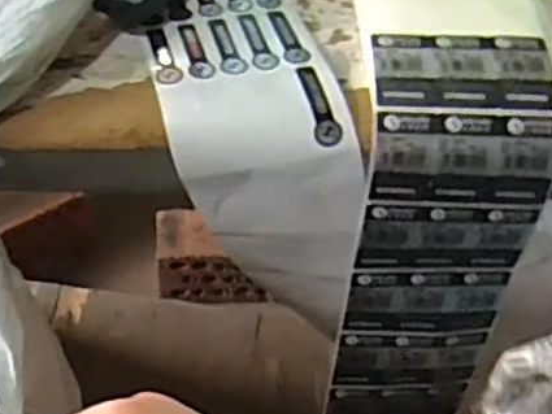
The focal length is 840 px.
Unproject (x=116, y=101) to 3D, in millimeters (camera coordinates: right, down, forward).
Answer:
(-90, -59, 463)

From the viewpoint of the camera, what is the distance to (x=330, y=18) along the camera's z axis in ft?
1.726

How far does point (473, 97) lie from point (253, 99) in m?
0.121

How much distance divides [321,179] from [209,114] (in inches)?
2.84

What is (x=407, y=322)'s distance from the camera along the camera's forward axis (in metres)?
0.562

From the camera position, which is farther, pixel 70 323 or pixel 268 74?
pixel 70 323

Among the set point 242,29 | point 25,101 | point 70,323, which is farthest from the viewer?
point 70,323

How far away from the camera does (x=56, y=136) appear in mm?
446

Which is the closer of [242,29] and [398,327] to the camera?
[242,29]

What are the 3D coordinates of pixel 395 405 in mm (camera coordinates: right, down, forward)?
(88, 148, 645)

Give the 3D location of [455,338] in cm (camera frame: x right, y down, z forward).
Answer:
(11.7, 8.6, 57.6)

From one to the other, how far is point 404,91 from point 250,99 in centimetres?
8.6

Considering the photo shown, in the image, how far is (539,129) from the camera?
0.474m

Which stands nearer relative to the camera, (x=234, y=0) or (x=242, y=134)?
(x=242, y=134)

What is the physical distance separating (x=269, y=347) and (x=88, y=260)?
357 millimetres

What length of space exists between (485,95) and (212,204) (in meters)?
0.165

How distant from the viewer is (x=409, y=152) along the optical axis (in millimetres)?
468

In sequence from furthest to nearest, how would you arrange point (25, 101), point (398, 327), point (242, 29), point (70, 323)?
point (70, 323) > point (398, 327) > point (242, 29) > point (25, 101)

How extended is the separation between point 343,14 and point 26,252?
0.825m

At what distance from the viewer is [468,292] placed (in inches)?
21.59

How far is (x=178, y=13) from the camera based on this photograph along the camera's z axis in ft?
1.711

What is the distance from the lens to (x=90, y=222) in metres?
1.242

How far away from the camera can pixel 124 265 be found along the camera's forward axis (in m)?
1.284
